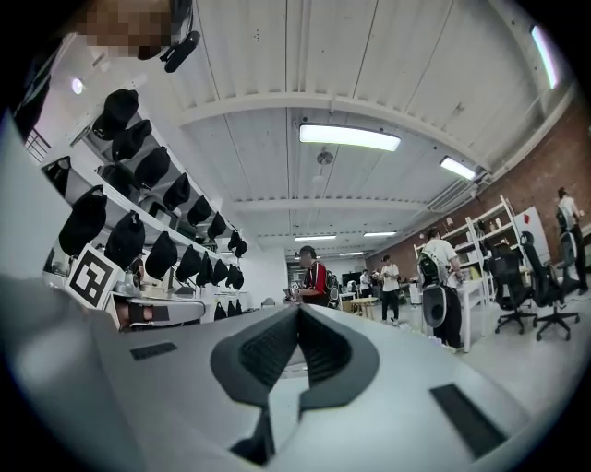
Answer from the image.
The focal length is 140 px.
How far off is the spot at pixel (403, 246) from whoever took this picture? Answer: 4.35 m
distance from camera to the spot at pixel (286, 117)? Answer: 1.34 m
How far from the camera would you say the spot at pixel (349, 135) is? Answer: 1.25 m
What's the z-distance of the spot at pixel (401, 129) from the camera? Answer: 1.37 m
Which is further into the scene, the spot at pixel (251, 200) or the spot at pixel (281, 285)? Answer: The spot at pixel (281, 285)
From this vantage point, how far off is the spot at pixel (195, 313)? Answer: 0.15 m
